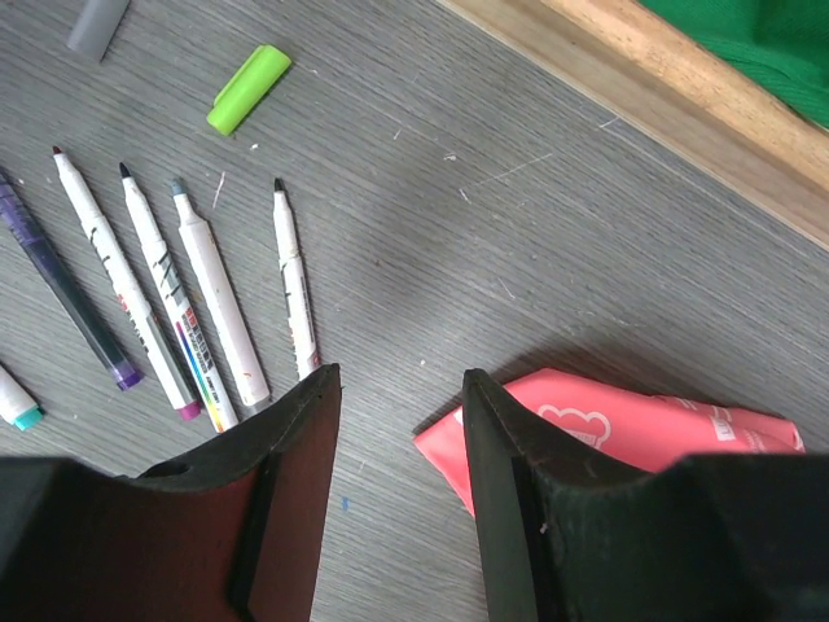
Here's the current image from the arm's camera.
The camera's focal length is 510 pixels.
| the whole white-barrelled marker pen seen at (x=205, y=259) left/right from fingers | 8.7cm left |
| L/R of the green cap seen at (x=261, y=71) w.r.t. gripper | Left |
| gripper approach distance the green cap seen at (x=261, y=71) | 12.8cm |
